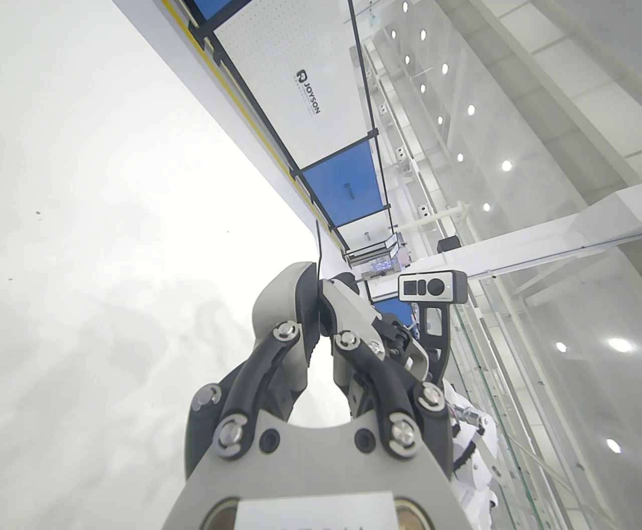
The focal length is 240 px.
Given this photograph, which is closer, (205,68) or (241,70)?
(205,68)

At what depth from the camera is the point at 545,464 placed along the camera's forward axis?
355.5 cm

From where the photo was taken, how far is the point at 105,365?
0.16 meters

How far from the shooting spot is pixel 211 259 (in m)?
0.30

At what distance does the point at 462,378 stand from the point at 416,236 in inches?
123.02

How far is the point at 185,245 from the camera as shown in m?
0.26

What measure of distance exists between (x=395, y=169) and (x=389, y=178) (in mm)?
230

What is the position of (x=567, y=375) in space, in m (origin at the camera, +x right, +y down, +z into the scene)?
(3.701, 1.425, 3.242)

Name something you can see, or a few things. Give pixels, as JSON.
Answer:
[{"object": "thin black strip", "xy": [320, 250]}]

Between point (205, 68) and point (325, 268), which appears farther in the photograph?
point (325, 268)

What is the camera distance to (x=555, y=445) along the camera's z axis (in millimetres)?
3397

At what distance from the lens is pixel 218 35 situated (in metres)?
1.60

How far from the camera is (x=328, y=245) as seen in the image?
10.303ft

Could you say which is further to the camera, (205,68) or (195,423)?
(205,68)

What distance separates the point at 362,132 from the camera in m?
2.19

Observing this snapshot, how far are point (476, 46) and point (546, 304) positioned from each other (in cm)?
429.3

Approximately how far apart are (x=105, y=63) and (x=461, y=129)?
5.50m

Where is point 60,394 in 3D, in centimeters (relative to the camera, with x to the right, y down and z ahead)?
(-16.2, 7.2, 13.7)
